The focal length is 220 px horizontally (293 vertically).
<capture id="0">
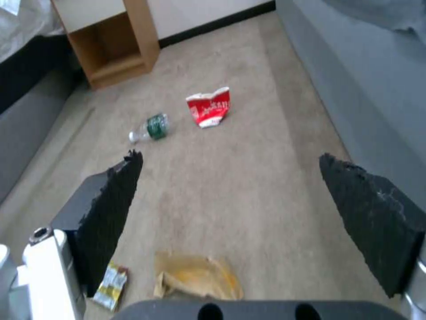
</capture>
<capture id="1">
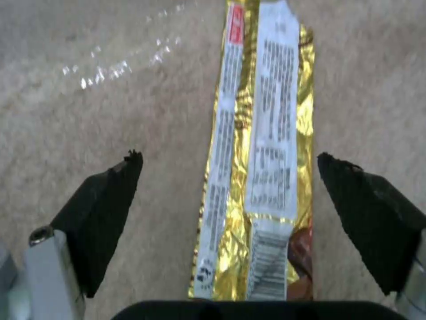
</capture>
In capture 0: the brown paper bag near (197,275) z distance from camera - 16.6 inches
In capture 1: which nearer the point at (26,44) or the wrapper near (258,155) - The wrapper near (258,155)
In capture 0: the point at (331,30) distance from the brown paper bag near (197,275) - 19.6 inches
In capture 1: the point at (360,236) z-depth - 3.7 inches
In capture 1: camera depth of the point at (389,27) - 6.4 inches
